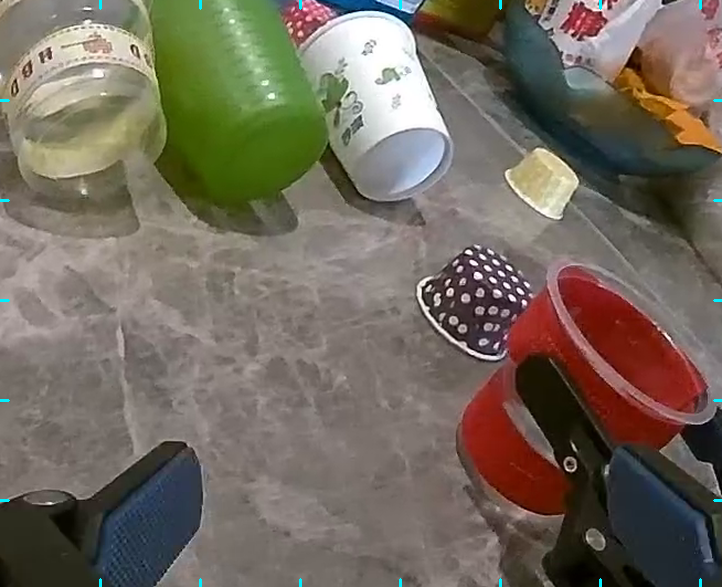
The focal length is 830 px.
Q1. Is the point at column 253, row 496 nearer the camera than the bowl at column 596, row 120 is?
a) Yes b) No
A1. a

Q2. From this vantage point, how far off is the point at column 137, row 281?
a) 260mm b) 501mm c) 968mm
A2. a

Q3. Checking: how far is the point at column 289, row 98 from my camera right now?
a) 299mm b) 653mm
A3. a

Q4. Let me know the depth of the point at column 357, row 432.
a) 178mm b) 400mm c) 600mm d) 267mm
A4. d

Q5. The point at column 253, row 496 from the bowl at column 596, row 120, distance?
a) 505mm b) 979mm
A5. a

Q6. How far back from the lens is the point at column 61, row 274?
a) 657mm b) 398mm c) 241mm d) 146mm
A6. c

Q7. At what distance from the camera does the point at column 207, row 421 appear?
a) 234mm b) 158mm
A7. a

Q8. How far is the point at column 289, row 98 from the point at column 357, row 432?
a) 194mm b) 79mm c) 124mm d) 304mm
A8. c

